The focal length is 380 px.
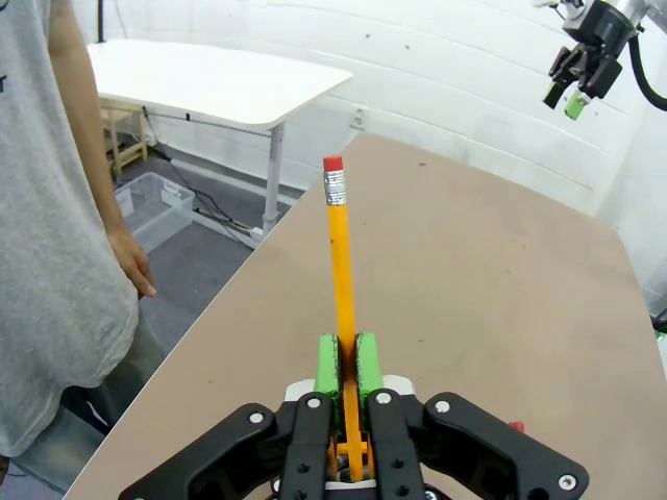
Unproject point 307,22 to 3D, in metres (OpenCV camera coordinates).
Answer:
(-0.113, -1.051, 1.485)

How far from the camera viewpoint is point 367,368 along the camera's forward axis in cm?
12.3

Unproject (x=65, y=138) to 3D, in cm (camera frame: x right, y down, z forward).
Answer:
(-26.9, -11.7, 30.0)

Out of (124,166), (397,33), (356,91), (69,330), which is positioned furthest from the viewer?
(124,166)

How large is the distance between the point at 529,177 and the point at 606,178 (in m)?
0.388

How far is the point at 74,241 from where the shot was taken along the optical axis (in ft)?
1.062

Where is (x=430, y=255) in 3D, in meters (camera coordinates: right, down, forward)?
(0.125, 0.001, 0.471)

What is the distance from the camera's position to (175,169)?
7.030 ft

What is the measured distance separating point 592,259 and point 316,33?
4.909ft

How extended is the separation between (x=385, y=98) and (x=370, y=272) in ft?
4.580

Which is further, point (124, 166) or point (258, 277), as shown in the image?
point (124, 166)

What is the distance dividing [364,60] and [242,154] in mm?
908

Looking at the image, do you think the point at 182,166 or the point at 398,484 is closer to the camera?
the point at 398,484

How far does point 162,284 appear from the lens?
4.935ft

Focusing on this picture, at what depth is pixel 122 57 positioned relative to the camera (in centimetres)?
102.8

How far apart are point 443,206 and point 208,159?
1933 mm

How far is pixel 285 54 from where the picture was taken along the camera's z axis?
162.3 cm

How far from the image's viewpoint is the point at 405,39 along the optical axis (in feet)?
4.591

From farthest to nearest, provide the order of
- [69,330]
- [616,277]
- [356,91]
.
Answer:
[356,91]
[616,277]
[69,330]

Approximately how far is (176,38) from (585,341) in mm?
2208

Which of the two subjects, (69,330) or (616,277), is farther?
(616,277)

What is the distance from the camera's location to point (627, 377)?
1.157 ft

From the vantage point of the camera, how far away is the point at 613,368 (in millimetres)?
363
